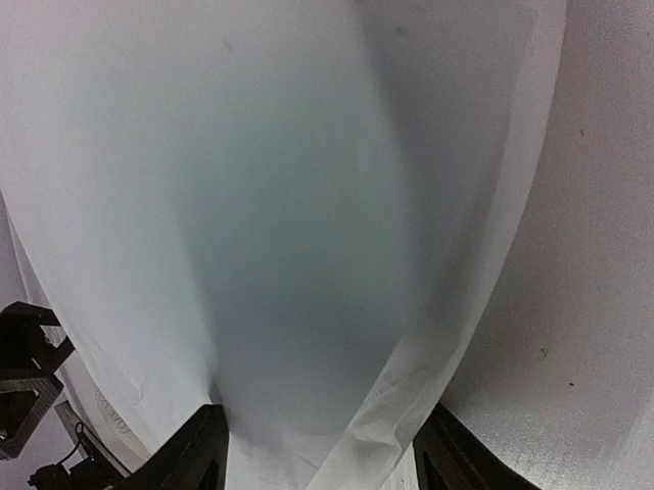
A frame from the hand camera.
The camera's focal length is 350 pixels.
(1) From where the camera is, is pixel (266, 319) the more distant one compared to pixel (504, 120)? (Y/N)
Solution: Y
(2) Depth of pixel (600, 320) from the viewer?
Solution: about 2.5 in
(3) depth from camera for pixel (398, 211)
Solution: about 3.2 in
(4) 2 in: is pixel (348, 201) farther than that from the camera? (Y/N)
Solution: Y
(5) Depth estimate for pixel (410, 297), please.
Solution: about 3.4 in
